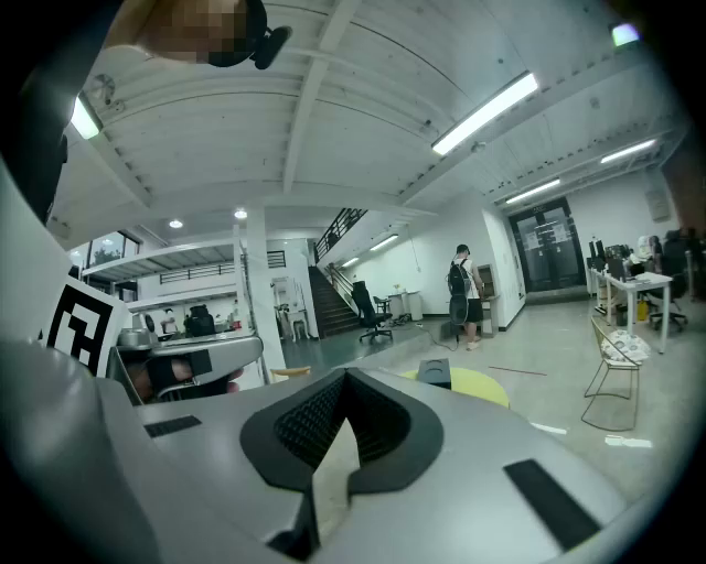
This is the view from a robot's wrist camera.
Looking through the camera, the spot at pixel (440, 272) is about 341 centimetres away.
The distance from the camera to the spot at pixel (247, 182) minus the distance to the box at pixel (434, 375) comes out to 105 centimetres.
The spot at pixel (255, 308) sits 164 centimetres from the camera.
Measured from the camera, the spot at pixel (418, 354) is 247 centimetres away.
The camera sees the spot at pixel (483, 335) at a depth of 239 centimetres.
Seen from the camera, the spot at pixel (431, 357) lies at a depth of 225 centimetres.
